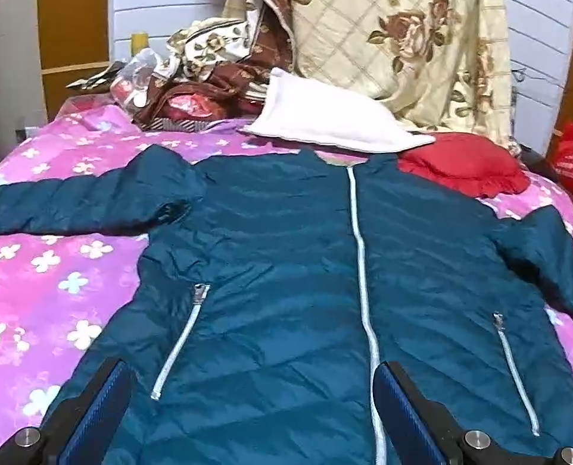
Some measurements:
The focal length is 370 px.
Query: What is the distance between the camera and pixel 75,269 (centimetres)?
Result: 40.6 centimetres.
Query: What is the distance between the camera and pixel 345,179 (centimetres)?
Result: 64.6 centimetres.
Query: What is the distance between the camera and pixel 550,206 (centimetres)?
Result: 53.0 centimetres.
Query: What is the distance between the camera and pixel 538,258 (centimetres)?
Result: 44.1 centimetres.
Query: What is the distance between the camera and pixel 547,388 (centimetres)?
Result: 28.8 centimetres.
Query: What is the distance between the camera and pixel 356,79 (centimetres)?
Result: 108.9 centimetres.
